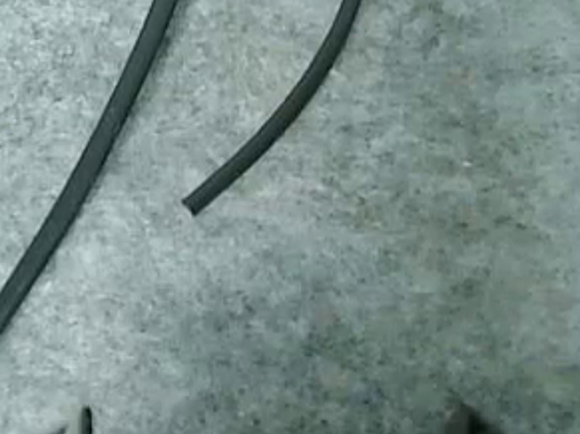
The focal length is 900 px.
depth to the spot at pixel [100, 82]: 159 mm
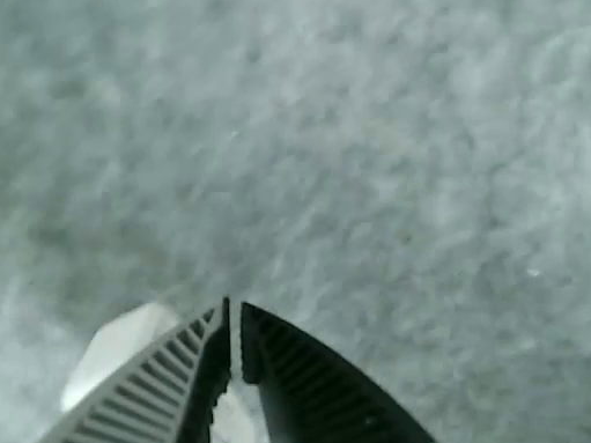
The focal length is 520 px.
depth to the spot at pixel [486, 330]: 157 mm
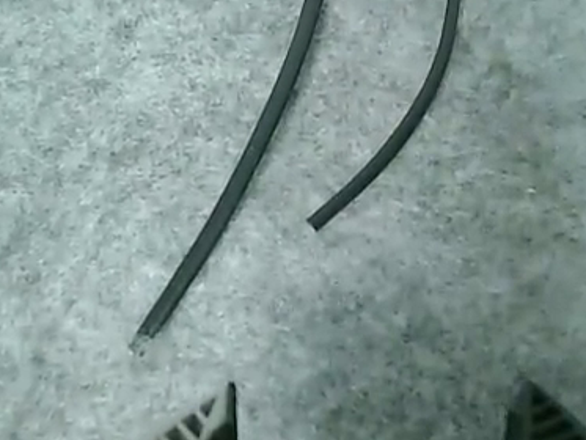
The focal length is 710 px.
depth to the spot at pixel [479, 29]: 160 mm
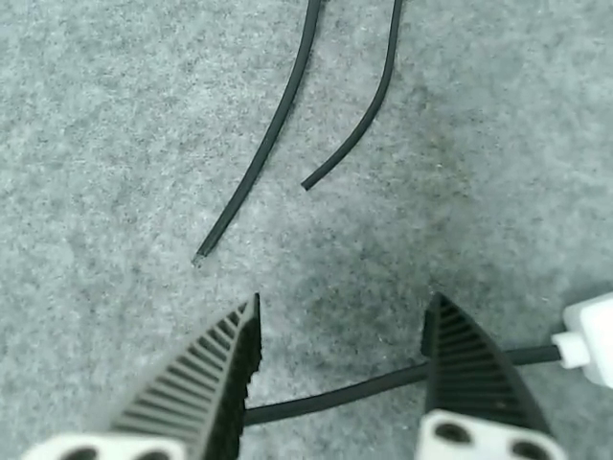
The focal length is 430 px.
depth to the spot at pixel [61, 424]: 162 mm
